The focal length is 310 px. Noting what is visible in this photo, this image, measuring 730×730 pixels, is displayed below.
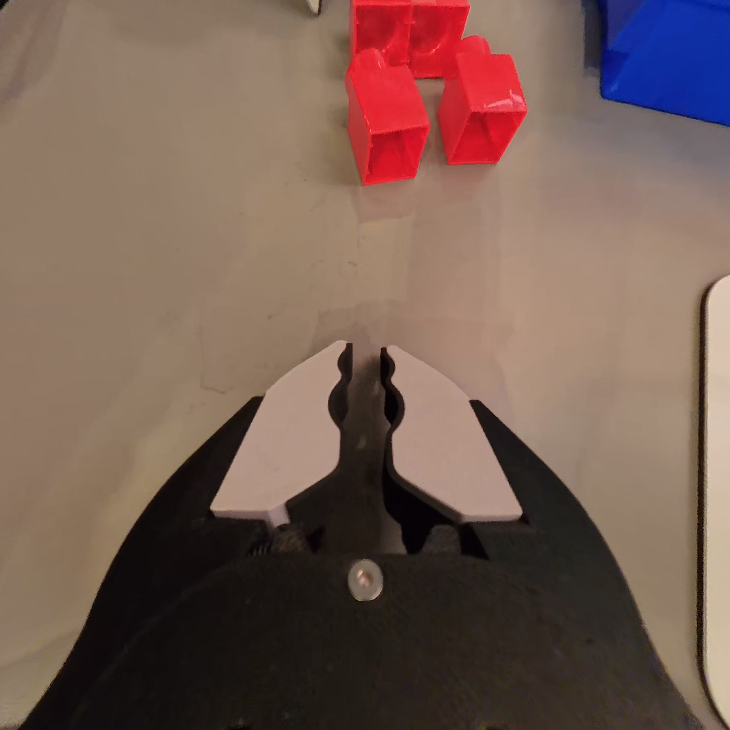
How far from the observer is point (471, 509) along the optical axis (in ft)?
0.214

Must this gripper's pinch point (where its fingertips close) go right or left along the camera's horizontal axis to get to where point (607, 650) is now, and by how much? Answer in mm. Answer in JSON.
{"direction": "right", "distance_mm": 36}

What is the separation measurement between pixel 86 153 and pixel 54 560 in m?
0.195

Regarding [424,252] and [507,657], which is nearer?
[507,657]

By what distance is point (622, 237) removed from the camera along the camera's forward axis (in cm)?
18.1

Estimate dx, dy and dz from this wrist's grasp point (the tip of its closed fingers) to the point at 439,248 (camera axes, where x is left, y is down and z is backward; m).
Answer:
(-0.041, -0.057, -0.024)

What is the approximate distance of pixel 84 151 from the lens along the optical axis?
0.162 meters

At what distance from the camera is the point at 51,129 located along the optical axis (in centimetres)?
16.2

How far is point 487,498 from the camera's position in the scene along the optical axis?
6.7 cm

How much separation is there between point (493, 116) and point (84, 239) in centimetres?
23.1

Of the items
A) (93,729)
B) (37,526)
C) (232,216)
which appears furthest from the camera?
(232,216)

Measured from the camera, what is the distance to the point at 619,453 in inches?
5.97

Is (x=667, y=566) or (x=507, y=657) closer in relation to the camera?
(x=507, y=657)

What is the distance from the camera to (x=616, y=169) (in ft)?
0.631

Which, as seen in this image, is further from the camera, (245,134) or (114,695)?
(245,134)

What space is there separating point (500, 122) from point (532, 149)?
3.2 cm

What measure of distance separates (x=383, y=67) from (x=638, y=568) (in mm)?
272

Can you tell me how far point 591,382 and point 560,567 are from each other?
135 millimetres

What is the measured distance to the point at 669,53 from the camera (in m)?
0.174

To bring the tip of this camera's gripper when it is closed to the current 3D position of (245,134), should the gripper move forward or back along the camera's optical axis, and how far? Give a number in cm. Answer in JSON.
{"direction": "forward", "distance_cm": 2.8}

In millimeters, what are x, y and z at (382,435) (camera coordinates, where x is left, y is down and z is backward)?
(-8, 33, -144)

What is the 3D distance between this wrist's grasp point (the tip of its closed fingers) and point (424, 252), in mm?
67

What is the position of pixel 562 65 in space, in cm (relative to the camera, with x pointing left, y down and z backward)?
(-13.5, -20.4, -20.8)

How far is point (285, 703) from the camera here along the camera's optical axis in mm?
39

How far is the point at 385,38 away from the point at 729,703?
0.362 m

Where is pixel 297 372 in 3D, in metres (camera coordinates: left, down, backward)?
(0.023, 0.003, -0.107)

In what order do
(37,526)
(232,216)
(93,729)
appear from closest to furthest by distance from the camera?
(93,729)
(37,526)
(232,216)
